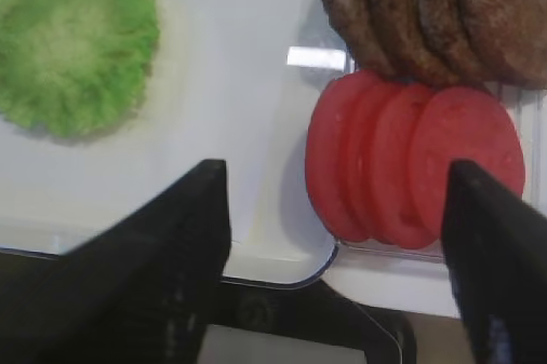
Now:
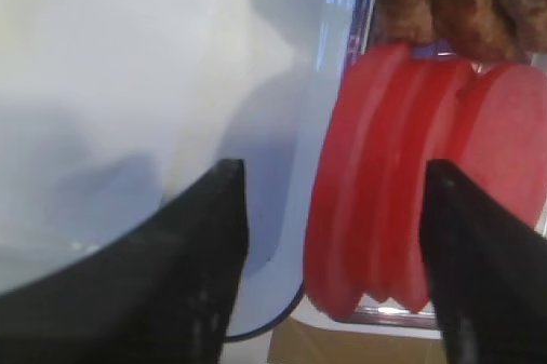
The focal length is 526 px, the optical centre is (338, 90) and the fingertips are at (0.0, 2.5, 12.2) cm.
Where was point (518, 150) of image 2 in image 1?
[474, 140]
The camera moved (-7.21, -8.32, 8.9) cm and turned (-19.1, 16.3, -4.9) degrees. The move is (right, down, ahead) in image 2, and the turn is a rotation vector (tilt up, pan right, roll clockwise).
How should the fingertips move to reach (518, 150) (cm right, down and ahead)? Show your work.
Same point in image 1: (474, 140)
Lens distortion: small
With the camera's turn undone = (474, 140) rotated by (19.1, -16.3, 4.9) degrees = (324, -33)
Disparity in x = 324 − 518 = -194 px
Pixels from centre = 324 − 338 = -14 px
Depth = (focal length × move right − pixels from centre × move ahead) ÷ disparity = (526 × (-7.21) − (-14) × 8.9) ÷ (-194) = (-3792.46 − (-124.6)) ÷ (-194) = -3667.86 ÷ (-194) = 18.9 cm
Right of the camera = (x − centre x) × depth ÷ focal length = (518 − 338) × 18.9 ÷ 526 = 6.5 cm
Down from the camera = (y − centre y) × depth ÷ focal length = (150 − 90) × 18.9 ÷ 526 = 2.2 cm
Offset = (right, down, depth) − fingertips = (6.5, 2.2, 18.9) − (0.0, 2.5, 12.2) = (6.5, -0.3, 6.7) cm
Between the fingers? no
